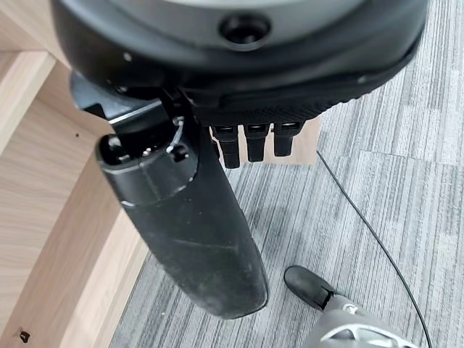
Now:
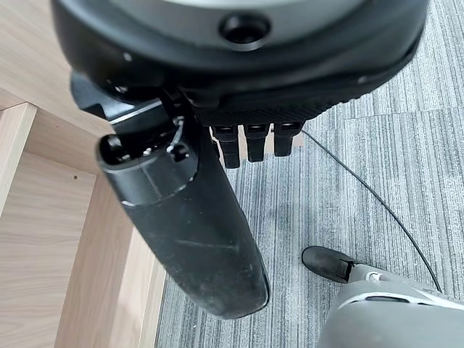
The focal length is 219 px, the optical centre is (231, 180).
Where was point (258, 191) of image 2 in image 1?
[257, 197]
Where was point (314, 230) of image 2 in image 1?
[302, 251]
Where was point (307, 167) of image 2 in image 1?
[311, 187]
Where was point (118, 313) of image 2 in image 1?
[88, 283]
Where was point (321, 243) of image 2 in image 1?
[306, 265]
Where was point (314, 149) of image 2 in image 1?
[322, 171]
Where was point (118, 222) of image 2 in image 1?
[110, 192]
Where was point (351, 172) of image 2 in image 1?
[352, 205]
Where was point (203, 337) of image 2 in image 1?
[167, 326]
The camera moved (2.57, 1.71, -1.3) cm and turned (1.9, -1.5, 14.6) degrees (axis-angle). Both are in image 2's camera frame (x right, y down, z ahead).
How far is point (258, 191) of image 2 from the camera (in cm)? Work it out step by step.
In image 1: (257, 197)
Lens distortion: small
Without the rotation = (257, 197) rotated by (-1.9, 1.5, -14.6) degrees = (267, 196)
Shift in x = 267 - 258 = 9 px, too small to triangulate
Depth by eye ~ 64.1 cm
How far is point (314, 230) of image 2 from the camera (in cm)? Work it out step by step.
In image 1: (302, 251)
Lens distortion: small
Without the rotation = (302, 251) rotated by (-1.9, 1.5, -14.6) degrees = (326, 238)
Shift in x = 326 - 314 = 12 px
Pixels from centre = 326 - 231 = 95 px
Depth = (focal length * move right - pixels from centre * move ahead) / shift = (219 * 2.57 - 95 * (-1.3)) / 12 = (562.83 - (-123.5)) / 12 = 686.33 / 12 = 57.2 cm
